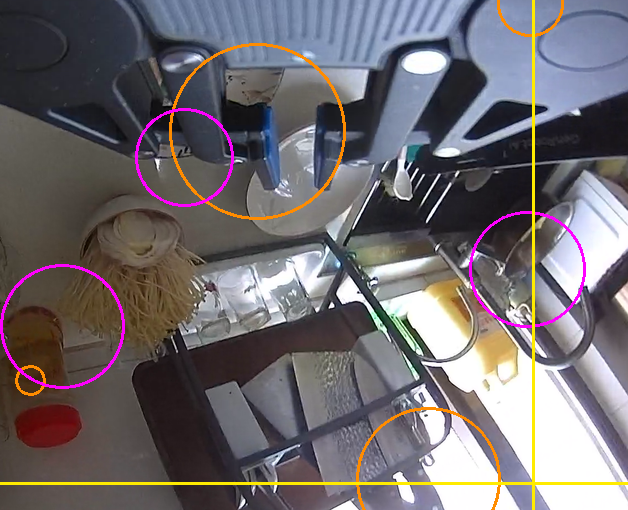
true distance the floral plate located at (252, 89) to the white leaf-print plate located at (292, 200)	0.204 m
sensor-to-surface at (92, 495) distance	0.408 m
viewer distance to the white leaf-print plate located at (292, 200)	0.568 m
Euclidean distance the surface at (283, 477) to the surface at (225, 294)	0.295 m
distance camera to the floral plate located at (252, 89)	0.390 m
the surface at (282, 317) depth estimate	0.641 m
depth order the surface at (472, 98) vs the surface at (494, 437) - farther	the surface at (494, 437)
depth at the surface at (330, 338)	0.632 m
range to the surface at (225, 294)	0.618 m
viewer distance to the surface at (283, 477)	0.422 m
